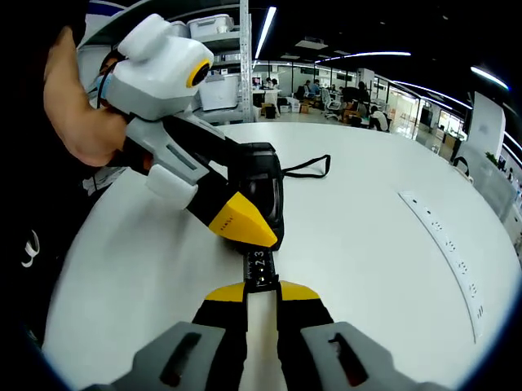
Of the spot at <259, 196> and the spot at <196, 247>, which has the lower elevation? spot at <196, 247>
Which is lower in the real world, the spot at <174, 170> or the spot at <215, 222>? spot at <215, 222>
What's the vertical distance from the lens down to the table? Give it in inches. 5.4
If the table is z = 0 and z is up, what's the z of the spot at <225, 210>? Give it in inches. 2.6
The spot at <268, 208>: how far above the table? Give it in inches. 1.9
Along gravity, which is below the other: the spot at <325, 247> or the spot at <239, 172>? spot at <325, 247>
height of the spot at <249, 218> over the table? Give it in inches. 2.3
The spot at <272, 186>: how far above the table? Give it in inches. 2.5
